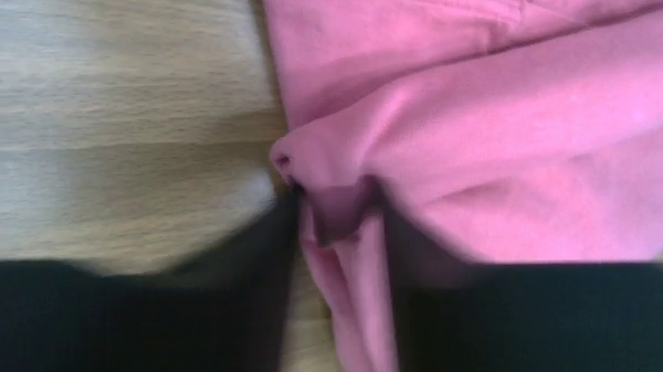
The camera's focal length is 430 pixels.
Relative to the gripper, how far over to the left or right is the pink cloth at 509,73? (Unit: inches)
2.6 in right
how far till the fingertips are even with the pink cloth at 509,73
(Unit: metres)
0.044 m
